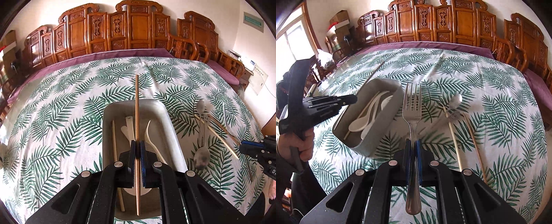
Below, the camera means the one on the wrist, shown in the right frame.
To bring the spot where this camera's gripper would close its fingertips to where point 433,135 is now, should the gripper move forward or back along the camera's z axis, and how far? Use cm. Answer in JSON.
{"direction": "forward", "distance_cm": 9.5}

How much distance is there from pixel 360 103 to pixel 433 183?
11.58 inches

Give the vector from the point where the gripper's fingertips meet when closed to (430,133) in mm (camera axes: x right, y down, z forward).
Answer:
(37, 1, 98)

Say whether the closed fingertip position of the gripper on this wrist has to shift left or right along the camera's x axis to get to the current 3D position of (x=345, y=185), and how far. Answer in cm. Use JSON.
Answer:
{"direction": "left", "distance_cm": 4.7}

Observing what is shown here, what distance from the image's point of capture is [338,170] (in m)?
0.197

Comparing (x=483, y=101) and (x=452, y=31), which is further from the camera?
(x=452, y=31)

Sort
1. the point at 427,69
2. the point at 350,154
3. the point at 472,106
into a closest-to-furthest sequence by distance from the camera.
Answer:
the point at 350,154 → the point at 472,106 → the point at 427,69

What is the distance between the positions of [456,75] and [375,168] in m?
0.375

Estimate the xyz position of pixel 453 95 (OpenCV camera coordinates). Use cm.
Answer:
(11.5, -6.1, 28.4)

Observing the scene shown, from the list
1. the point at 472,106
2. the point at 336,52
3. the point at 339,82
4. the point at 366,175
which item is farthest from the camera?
the point at 336,52

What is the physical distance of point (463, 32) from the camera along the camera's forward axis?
75.9cm

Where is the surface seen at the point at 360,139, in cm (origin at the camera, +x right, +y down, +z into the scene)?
(-13.6, 5.9, 24.4)

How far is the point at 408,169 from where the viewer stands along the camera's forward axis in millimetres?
77

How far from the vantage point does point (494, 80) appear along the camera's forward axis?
30.1cm

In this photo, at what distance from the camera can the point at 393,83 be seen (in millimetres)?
291

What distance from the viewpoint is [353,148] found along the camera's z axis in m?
0.173

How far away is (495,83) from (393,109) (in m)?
0.364

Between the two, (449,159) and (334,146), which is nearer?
(449,159)

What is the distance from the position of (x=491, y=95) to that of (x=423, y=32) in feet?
3.811

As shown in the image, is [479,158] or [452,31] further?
[452,31]

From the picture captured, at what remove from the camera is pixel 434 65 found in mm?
393

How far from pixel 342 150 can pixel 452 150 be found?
0.902 ft

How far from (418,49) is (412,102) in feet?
1.784

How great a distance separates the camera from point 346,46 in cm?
122.2

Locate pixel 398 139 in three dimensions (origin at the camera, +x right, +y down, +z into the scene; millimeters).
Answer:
(-34, 50, 232)

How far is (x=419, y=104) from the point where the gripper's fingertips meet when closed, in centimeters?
6.2

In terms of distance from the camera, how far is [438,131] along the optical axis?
228 mm
